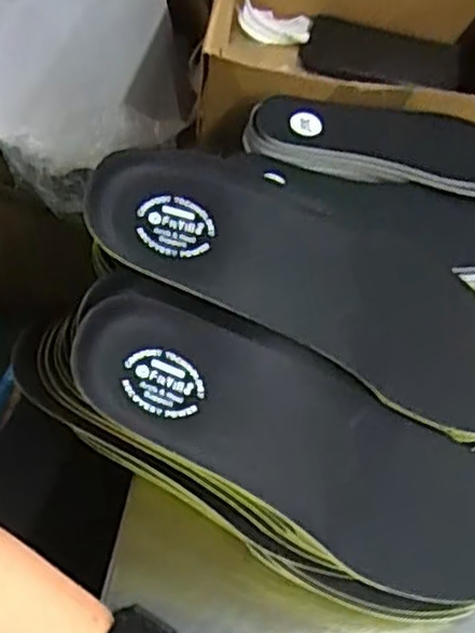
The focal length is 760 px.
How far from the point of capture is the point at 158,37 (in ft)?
4.320

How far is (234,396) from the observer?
39.6 centimetres

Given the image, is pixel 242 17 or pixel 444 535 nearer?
pixel 444 535

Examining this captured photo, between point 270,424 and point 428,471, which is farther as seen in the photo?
point 428,471

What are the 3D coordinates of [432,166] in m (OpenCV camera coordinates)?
(0.138, -0.106, 0.580)

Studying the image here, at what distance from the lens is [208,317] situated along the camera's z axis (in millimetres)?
406

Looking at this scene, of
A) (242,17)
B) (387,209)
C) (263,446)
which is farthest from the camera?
(242,17)

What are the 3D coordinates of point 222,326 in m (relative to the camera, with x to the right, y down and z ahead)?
(-0.009, 0.006, 0.407)

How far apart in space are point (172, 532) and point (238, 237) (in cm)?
20.8

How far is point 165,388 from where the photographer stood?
38.6 cm

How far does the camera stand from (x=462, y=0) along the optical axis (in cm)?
81.0

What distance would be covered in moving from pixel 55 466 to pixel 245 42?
18.04 inches

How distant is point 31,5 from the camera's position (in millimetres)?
1268

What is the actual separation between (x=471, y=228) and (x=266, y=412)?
0.782 ft

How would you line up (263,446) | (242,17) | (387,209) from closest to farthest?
(263,446) → (387,209) → (242,17)

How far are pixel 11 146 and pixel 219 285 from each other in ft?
2.293

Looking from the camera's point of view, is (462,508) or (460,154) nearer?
(462,508)

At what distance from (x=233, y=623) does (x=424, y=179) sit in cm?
33.4

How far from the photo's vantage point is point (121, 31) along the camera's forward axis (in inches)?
53.96

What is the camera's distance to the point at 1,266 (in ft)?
4.096

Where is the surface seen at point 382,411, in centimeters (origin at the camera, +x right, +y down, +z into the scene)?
(8.0, 5.4, 43.6)

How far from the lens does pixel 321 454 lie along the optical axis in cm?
40.7

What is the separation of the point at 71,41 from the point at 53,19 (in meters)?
0.060
